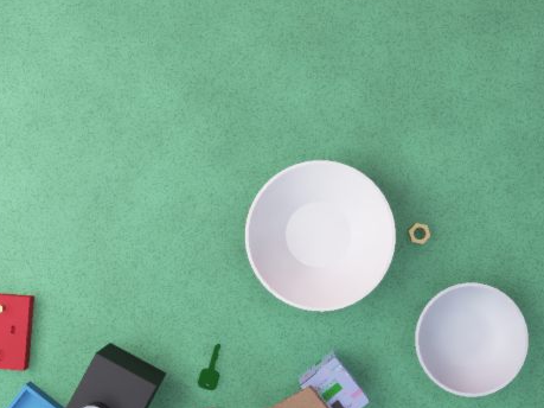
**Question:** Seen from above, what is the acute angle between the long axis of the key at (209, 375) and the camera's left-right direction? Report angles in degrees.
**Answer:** 74°.

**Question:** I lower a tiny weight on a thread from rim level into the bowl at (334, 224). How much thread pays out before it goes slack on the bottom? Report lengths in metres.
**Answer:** 0.03 metres.

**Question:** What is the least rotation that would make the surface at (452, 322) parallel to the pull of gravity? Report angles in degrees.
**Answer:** 90°.

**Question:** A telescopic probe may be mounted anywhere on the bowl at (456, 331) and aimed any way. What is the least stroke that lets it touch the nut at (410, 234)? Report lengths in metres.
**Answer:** 0.05 metres.

